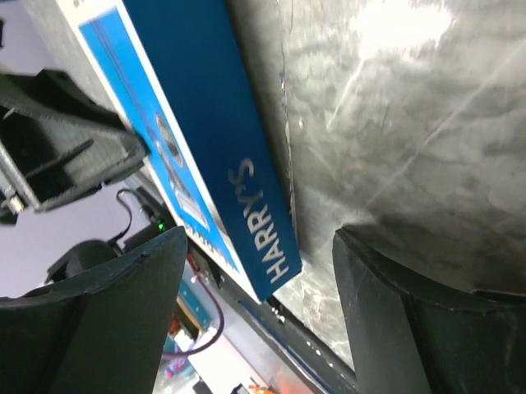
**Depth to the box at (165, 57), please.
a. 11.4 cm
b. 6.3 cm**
a

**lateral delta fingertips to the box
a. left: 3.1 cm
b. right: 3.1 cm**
a

